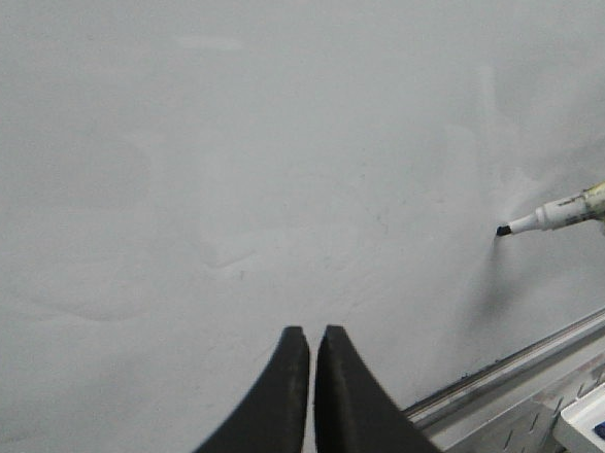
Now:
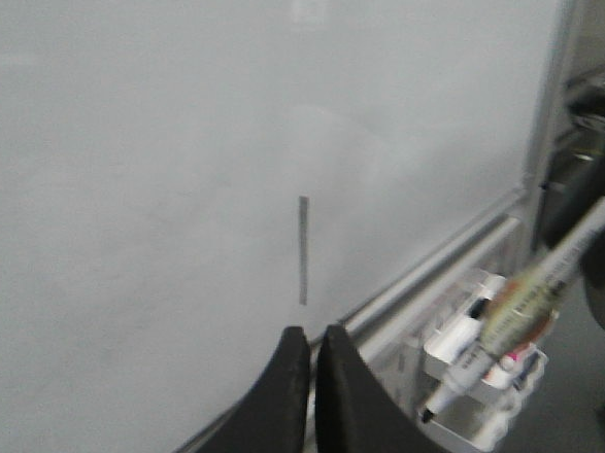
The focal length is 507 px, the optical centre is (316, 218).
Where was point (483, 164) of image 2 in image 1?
out of view
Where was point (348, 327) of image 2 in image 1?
[503, 373]
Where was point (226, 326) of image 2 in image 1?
[404, 344]
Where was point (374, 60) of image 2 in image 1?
[603, 107]
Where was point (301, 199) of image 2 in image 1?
[500, 235]
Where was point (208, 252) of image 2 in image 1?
[412, 270]
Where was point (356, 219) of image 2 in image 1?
[539, 265]
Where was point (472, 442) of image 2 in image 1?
out of view
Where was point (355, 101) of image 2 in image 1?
[574, 146]
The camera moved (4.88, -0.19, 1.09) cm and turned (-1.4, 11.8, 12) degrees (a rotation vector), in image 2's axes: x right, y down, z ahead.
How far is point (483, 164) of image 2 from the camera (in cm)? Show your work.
Same point in image 1: out of view, so can't triangulate
Depth ≈ 51.5 cm
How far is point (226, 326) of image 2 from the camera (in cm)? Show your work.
Same point in image 1: (404, 344)
Lens distortion: small
Without the rotation = (404, 344) rotated by (1.4, -11.8, -12) degrees = (322, 319)
Parallax in x = 322 − 226 = 96 px
Pixels from centre = 322 − 316 = 6 px
Depth = (focal length × move right − pixels from centre × move ahead) ÷ parallax = (507 × 4.88 − 6 × 1.09) ÷ 96 = (2474.16 − 6.54) ÷ 96 = 2467.62 ÷ 96 = 25.7 cm
